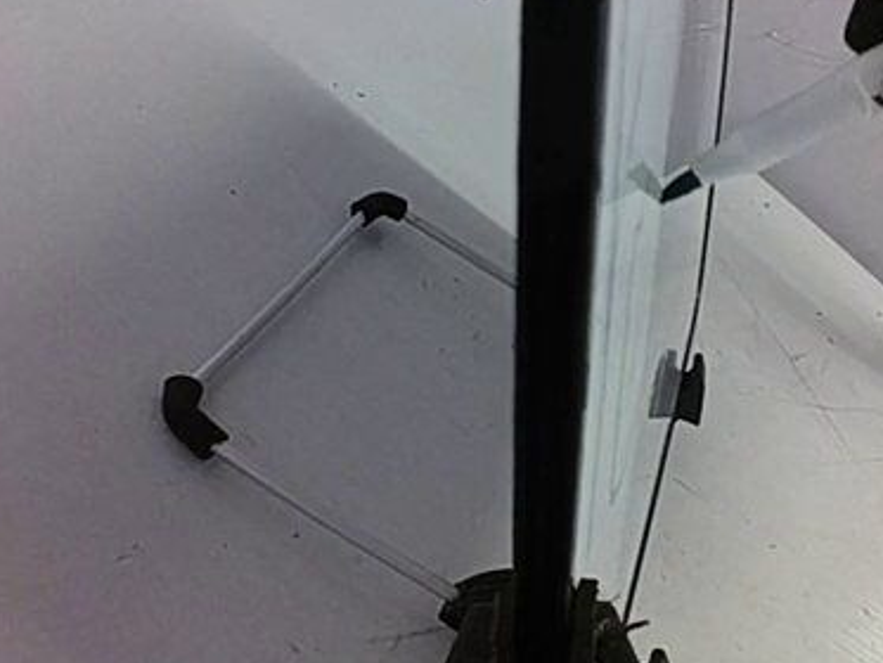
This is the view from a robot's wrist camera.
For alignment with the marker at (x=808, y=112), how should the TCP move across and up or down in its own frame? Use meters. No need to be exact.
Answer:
0.04 m right; 0.05 m up.
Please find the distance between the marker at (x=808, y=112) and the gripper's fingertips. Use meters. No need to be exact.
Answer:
Approximately 0.09 m.
